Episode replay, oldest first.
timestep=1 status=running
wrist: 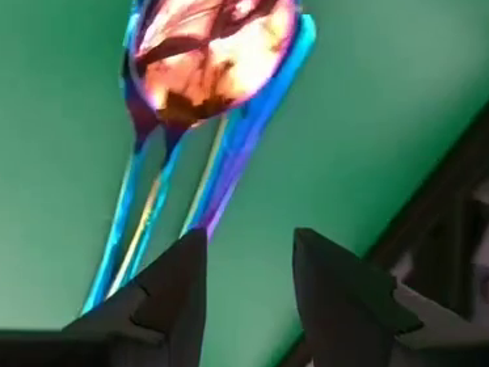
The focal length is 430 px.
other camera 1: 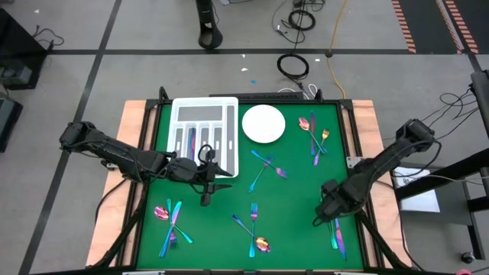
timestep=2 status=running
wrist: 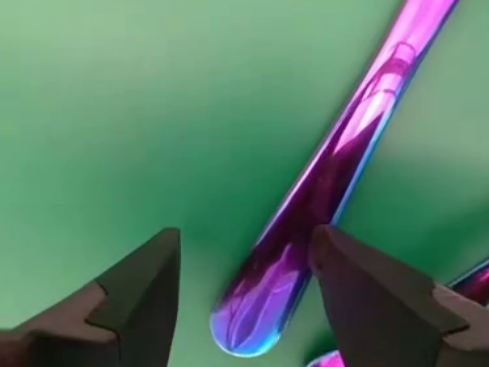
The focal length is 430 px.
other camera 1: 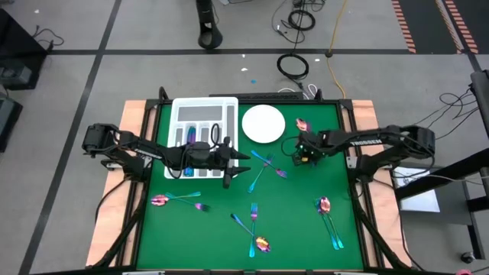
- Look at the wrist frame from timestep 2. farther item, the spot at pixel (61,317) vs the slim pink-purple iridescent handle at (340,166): the slim pink-purple iridescent handle at (340,166)
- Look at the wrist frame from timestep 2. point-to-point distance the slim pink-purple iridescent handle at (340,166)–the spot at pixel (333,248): 2 cm
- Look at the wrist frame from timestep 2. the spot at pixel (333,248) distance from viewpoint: 10 cm
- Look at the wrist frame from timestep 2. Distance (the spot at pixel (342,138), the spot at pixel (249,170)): 2 cm
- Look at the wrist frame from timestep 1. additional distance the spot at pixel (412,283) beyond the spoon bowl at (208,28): 6 cm
